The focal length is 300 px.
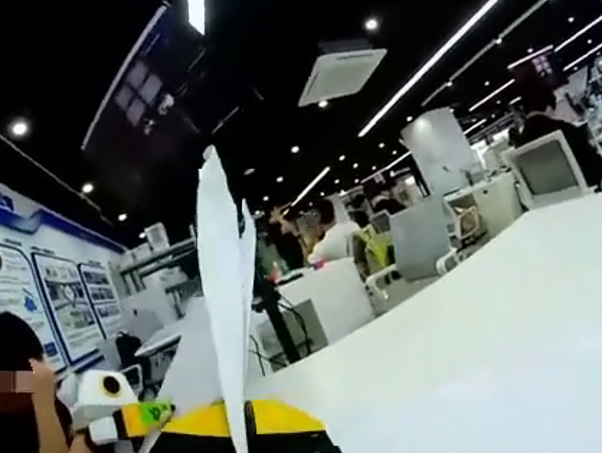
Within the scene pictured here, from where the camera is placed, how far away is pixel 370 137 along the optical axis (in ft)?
17.802

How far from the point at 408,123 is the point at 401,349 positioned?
606.7cm

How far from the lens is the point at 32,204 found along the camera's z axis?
88.00 inches

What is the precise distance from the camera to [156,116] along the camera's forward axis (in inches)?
27.22

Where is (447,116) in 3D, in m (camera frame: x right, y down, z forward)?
(3.155, -2.363, 5.602)

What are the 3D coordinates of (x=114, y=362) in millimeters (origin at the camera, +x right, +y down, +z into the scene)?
(-1731, 1271, 2254)

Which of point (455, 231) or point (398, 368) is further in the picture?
point (455, 231)

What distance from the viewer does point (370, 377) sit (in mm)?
355

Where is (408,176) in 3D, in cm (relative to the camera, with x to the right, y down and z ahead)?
(202.2, -95.4, 539.7)

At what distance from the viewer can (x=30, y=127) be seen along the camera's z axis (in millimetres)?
1895

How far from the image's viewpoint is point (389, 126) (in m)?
5.578

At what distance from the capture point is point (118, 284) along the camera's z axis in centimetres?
412.3

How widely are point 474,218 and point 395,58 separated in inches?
99.10

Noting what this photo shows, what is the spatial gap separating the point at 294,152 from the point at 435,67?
3068 millimetres

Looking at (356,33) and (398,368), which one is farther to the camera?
(356,33)

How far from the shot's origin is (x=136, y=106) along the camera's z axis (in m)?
0.690

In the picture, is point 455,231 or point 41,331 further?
point 455,231

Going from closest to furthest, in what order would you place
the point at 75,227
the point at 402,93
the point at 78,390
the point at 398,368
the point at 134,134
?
the point at 78,390 → the point at 398,368 → the point at 134,134 → the point at 75,227 → the point at 402,93

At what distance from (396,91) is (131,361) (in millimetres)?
5168

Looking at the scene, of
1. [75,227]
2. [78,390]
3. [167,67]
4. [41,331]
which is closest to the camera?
[78,390]

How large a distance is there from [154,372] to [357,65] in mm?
3846

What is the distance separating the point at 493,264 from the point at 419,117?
5.927m

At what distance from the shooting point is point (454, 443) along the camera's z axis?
0.563 feet
